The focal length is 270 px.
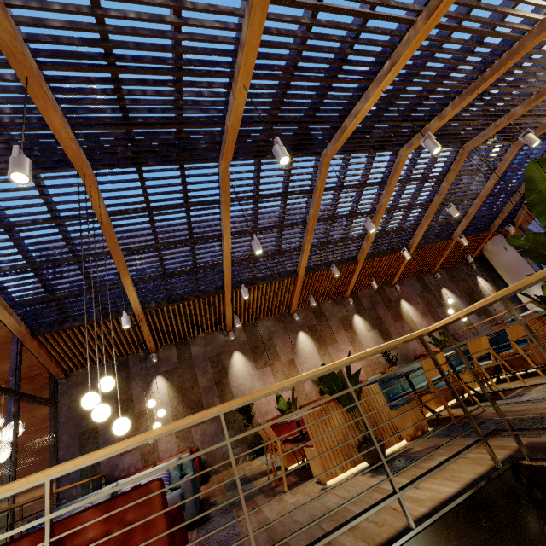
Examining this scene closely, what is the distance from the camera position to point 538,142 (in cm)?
525

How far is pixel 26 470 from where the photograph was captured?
7.30 m

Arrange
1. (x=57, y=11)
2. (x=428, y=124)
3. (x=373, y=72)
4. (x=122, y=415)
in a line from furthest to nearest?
(x=122, y=415)
(x=428, y=124)
(x=373, y=72)
(x=57, y=11)

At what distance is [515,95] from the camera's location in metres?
6.95

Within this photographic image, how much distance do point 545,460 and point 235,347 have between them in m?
8.90

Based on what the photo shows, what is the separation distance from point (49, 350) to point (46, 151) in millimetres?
5790

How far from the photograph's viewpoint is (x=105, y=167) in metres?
5.36

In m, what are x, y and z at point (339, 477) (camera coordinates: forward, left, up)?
(3.37, -0.83, -2.52)

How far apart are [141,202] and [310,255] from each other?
5.56m

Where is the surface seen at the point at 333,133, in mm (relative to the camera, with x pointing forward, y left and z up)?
(6441, -1419, 3291)

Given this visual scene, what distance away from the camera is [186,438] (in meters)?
8.38

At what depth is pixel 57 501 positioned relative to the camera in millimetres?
7090

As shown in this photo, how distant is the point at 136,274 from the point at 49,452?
5530 mm

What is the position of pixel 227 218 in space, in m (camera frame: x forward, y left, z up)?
(7.01, 1.17, 1.39)

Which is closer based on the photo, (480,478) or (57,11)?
(480,478)

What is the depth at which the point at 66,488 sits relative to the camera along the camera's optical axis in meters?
5.45

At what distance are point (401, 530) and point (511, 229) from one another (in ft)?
40.7

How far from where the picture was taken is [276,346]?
410 inches

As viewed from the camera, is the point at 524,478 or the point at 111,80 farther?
the point at 111,80

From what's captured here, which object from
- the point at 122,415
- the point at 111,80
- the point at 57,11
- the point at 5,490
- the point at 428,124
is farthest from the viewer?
the point at 122,415

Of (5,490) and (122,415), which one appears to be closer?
(5,490)

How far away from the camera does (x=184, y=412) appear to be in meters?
8.70

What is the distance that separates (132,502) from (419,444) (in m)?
3.33
